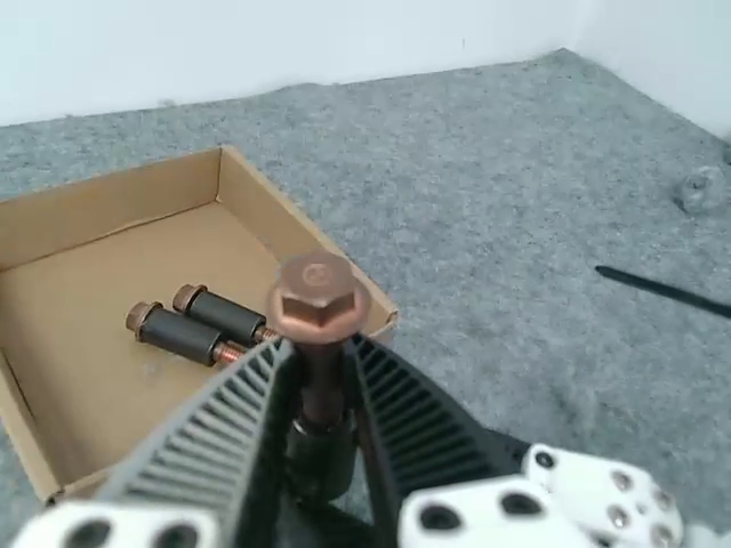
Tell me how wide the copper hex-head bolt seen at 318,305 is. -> 2.3 cm.
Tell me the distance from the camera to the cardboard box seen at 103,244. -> 34.7 cm.
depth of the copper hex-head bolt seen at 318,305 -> 10.8 cm.
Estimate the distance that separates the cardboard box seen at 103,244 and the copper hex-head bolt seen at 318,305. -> 29.2 cm.
